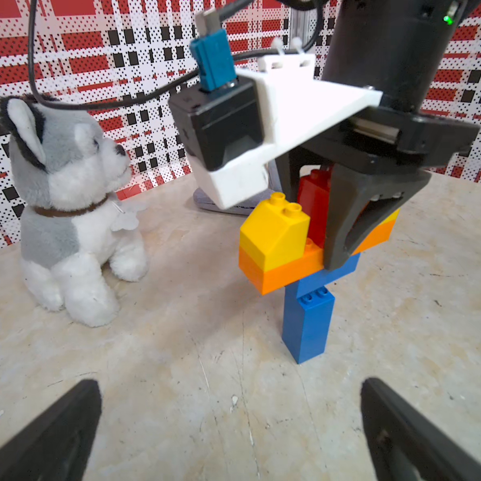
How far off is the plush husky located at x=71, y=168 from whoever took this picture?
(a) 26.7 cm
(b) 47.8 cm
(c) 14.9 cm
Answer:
a
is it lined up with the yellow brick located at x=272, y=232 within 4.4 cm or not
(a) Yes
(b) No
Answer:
a
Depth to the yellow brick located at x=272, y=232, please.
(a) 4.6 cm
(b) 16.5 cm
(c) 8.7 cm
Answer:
b
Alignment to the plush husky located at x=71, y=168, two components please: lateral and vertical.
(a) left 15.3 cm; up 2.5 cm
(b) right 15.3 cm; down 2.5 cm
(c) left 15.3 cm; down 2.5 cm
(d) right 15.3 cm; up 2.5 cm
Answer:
a
